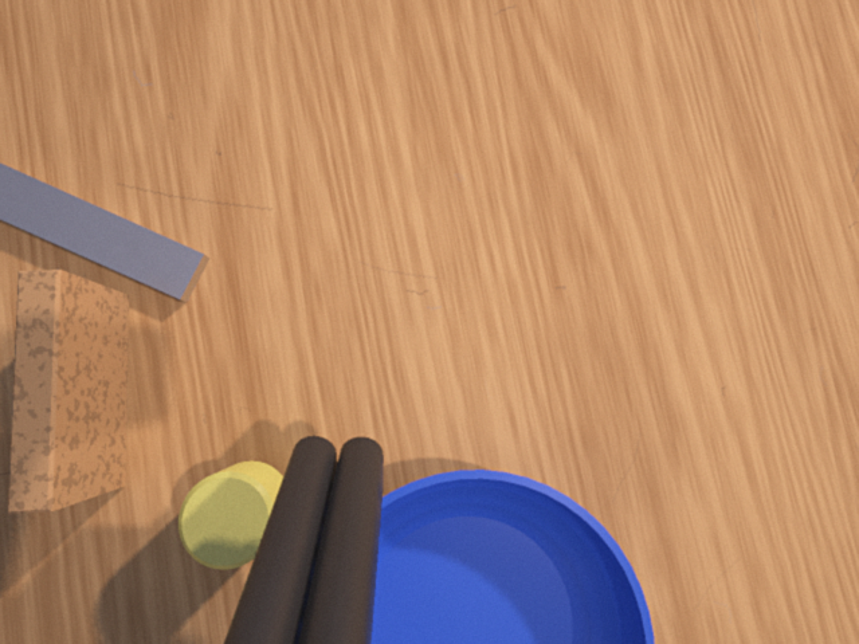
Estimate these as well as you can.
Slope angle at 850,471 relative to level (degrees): 0
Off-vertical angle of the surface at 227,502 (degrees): 90
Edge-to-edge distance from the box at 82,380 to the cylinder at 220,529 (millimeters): 26
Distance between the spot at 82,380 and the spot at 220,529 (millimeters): 57
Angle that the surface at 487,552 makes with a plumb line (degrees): 90
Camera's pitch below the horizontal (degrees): 81
